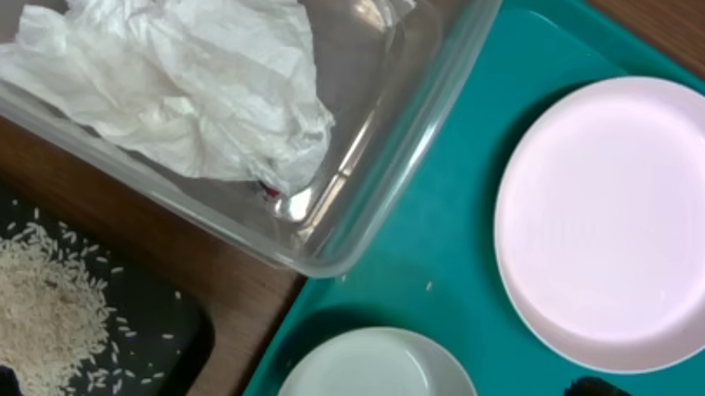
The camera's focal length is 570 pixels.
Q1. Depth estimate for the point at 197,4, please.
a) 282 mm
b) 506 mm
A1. a

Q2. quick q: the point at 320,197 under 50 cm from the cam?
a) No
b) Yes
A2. b

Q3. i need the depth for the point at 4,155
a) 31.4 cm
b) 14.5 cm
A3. a

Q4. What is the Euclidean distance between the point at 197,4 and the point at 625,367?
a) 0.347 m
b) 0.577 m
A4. a

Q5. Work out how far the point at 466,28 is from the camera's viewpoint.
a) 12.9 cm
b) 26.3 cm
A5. b

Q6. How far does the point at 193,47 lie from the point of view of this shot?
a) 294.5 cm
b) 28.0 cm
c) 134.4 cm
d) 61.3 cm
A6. b

